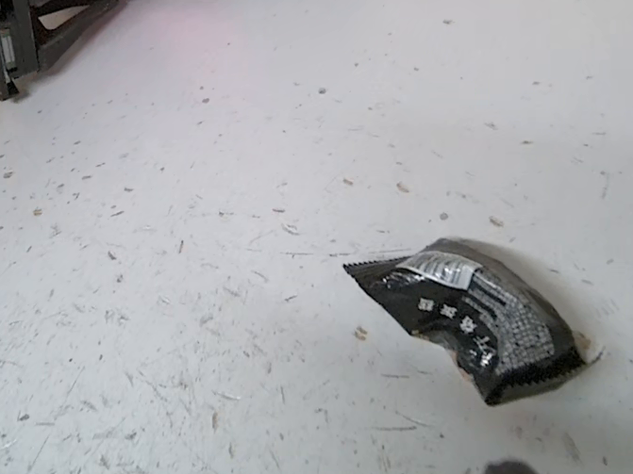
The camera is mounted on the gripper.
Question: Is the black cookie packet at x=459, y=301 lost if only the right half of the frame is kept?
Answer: No

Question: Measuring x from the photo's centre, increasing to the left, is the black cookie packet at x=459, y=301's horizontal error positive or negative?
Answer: Negative

